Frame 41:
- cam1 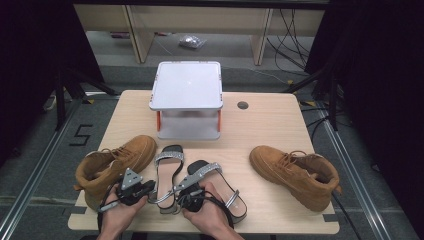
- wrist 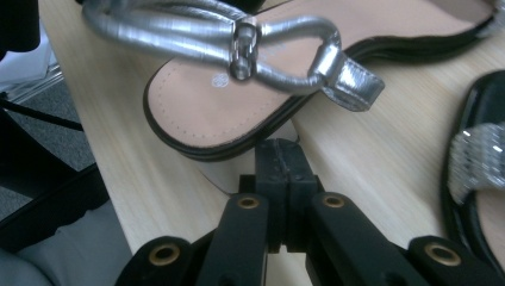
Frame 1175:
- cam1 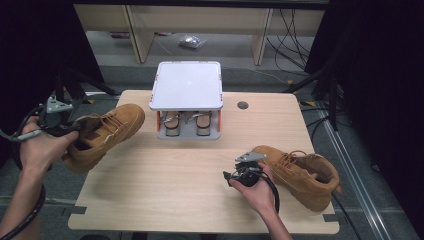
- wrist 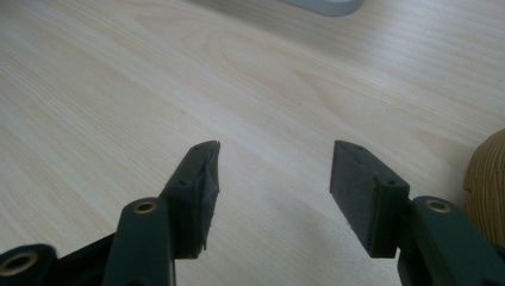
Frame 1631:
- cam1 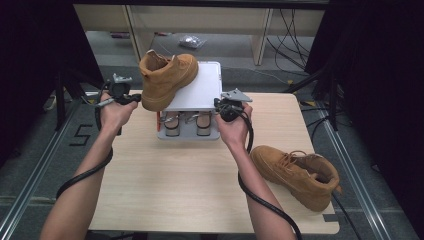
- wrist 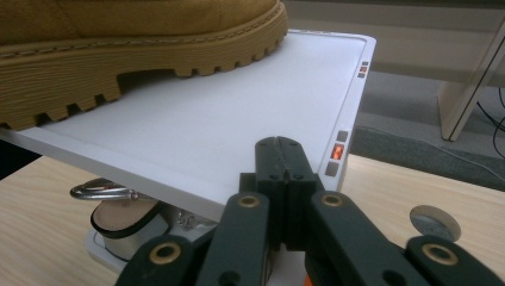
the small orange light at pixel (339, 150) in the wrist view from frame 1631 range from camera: 4.2 in.
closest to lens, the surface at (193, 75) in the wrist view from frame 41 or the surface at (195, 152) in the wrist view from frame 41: The surface at (195, 152) in the wrist view from frame 41.
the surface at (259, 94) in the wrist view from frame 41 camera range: 4.9 in.
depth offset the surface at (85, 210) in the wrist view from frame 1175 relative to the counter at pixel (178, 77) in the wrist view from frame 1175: -1.7 in.
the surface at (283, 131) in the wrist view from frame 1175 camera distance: 6.5 in.
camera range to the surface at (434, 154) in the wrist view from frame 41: 5.2 in.
